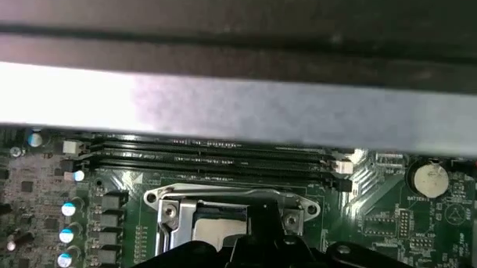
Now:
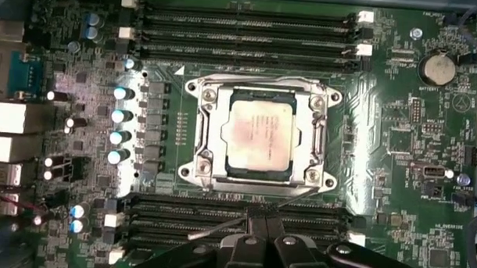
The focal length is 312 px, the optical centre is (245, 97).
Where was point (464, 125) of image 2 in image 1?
[457, 239]
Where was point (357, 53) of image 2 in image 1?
[336, 170]
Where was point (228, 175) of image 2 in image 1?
out of view
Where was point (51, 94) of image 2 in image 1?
out of view
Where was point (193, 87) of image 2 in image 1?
[153, 199]
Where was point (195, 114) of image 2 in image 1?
[154, 230]
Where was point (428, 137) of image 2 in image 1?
[417, 254]
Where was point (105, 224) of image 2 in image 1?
out of view
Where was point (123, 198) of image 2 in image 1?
out of view
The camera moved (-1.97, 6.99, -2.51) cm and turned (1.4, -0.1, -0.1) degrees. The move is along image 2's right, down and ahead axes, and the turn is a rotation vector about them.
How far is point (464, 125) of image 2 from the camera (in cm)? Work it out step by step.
Match in image 1: (457, 239)
Lens distortion: small
With the camera's turn undone = (457, 239) rotated by (-1.4, 0.1, 0.1) degrees = (460, 249)
Shift in y = 249 - 125 = 124 px
Pixels from centre = 249 - 97 = 152 px
Depth = (focal length × move down - pixels from centre × move ahead) / shift = (312 × 6.99 - 152 × (-2.51)) / 124 = (2180.88 - (-381.52)) / 124 = 2562.4 / 124 = 20.7 cm
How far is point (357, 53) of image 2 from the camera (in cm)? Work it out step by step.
Match in image 1: (336, 170)
Lens distortion: small
With the camera's turn undone = (336, 170) rotated by (-1.4, 0.1, 0.1) degrees = (337, 178)
Shift in y = 178 - 53 = 125 px
Pixels from centre = 178 - 97 = 81 px
Depth = (focal length × move down - pixels from centre × move ahead) / shift = (312 × 6.99 - 81 × (-2.51)) / 125 = (2180.88 - (-203.31)) / 125 = 2384.19 / 125 = 19.1 cm
